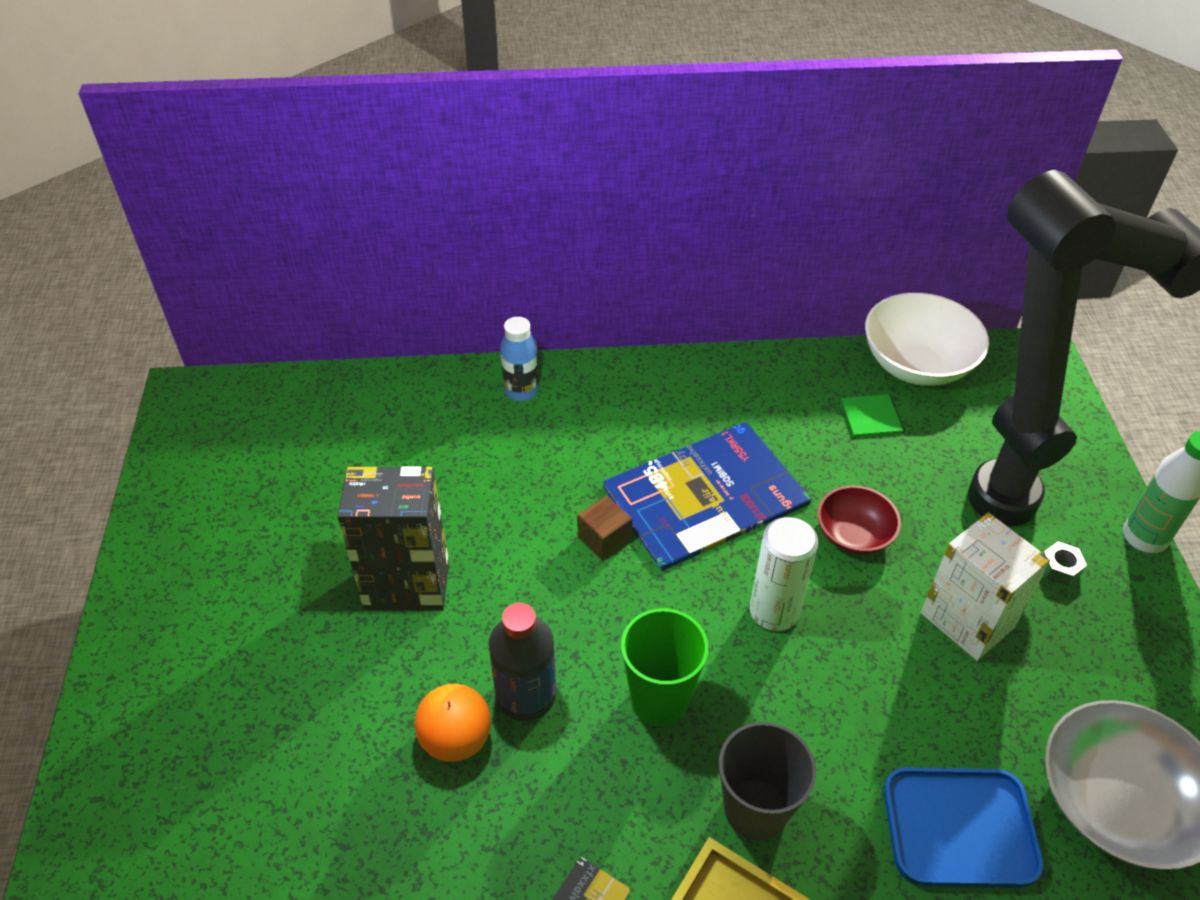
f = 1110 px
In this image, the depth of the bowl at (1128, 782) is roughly 105 centimeters.
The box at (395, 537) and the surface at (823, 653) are 45 centimeters apart.
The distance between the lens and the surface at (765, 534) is 108 centimeters.
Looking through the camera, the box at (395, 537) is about 108 centimeters away.
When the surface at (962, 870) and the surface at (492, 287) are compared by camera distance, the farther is the surface at (492, 287).
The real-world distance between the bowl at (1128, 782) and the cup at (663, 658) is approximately 45 centimeters.
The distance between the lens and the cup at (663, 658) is 110 centimeters.
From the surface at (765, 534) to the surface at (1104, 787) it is 40 centimeters.
